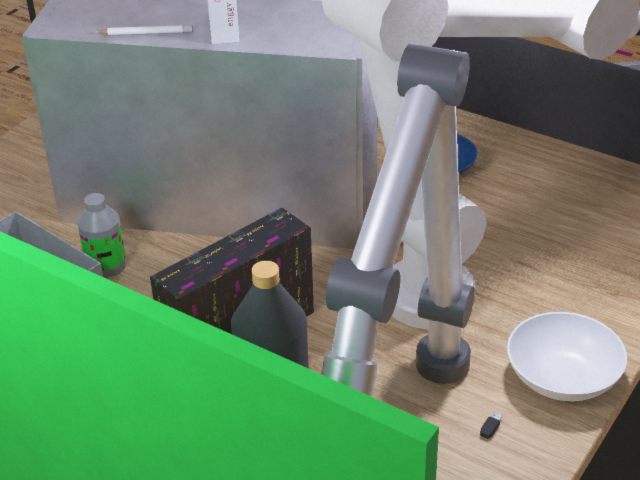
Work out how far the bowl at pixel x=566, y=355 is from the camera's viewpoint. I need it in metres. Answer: 1.6 m
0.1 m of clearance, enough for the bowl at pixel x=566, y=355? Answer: No
